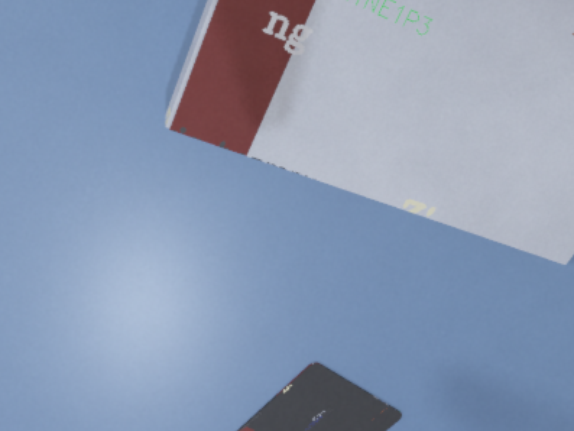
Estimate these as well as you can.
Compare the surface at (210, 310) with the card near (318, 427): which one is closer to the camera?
That's the surface at (210, 310).
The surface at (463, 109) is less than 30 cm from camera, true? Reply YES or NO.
YES
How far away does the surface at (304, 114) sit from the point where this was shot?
Estimated at 16.8 cm.
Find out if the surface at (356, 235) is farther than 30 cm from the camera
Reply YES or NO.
NO
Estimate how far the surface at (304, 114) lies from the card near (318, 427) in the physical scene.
It's about 13.8 cm.
